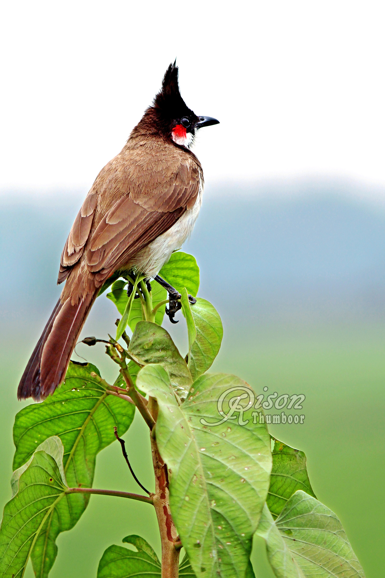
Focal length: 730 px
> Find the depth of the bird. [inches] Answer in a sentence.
In this image, the depth of the bird is roughly 14.3 inches.
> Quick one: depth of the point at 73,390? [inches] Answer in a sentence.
The point at 73,390 sits 11.7 inches from the camera.
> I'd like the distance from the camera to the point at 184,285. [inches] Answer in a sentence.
From the lens, the point at 184,285 is about 13.9 inches away.
